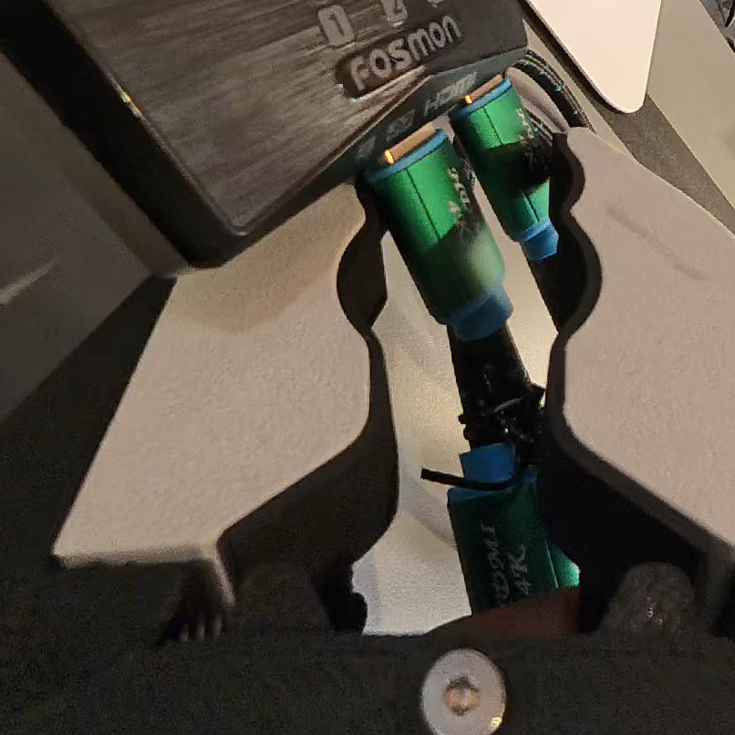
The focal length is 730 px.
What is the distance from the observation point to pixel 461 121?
0.387 feet

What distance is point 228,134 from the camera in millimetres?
80

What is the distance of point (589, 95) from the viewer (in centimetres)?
25.9

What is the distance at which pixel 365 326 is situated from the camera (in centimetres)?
10.7

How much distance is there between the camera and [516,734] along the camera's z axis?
55mm

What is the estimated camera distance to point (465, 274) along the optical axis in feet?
0.370

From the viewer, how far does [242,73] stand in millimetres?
81
